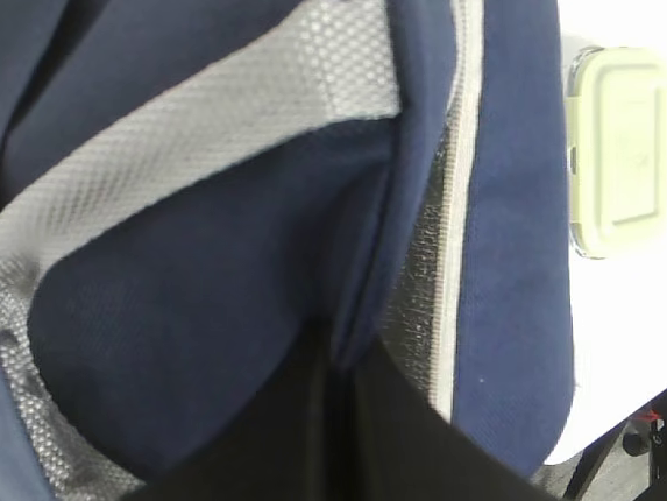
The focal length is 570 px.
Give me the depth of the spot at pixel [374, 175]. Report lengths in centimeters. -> It's 10 centimeters away.
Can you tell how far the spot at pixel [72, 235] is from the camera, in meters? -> Around 0.11 meters.
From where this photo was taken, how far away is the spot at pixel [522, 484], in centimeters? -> Roughly 6 centimeters from the viewpoint.
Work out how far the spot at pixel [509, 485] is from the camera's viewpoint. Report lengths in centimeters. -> The depth is 6 centimeters.
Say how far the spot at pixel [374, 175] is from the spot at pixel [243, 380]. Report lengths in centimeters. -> It's about 5 centimeters.
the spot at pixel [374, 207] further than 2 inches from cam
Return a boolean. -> true
